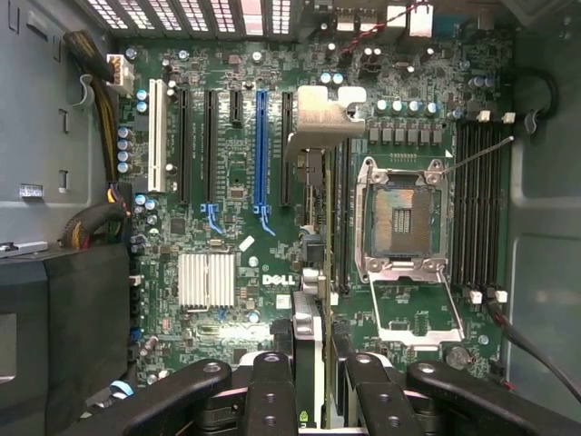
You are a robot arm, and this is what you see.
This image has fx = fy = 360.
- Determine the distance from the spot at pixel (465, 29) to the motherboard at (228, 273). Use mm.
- approx. 272 millimeters
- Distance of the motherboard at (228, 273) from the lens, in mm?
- approx. 284 millimeters
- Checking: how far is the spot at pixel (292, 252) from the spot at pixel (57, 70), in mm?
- approx. 202 millimeters
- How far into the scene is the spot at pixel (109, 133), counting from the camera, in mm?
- approx. 273 millimeters
